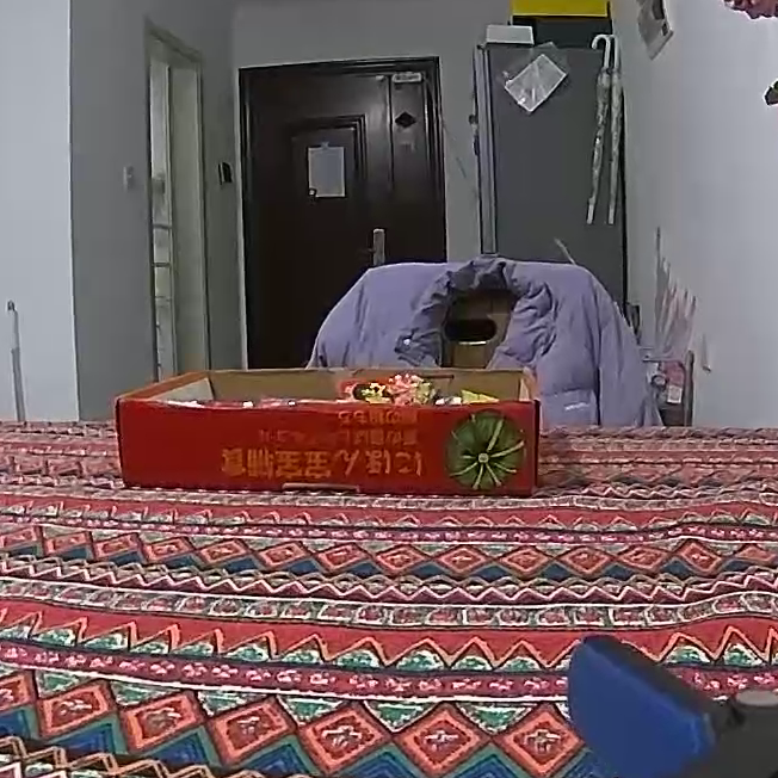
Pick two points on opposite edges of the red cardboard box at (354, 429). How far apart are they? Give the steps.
True span ~ 32.4 cm
Opposite edges: (117, 424), (536, 434)
Apparent span = sqrt((536 - 117)**2 + (434 - 424)**2) = 419 px
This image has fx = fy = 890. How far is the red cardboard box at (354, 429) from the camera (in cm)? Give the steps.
Distance from the camera = focal length * true span / apparent span = 890 * 32.4 / 419 = 68.8 cm
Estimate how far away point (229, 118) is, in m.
4.974
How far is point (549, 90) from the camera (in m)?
3.084
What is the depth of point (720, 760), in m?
0.073
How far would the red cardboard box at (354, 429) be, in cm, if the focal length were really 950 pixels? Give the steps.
Distance from the camera = focal length * true span / apparent span = 950 * 32.4 / 419 = 73.5 cm
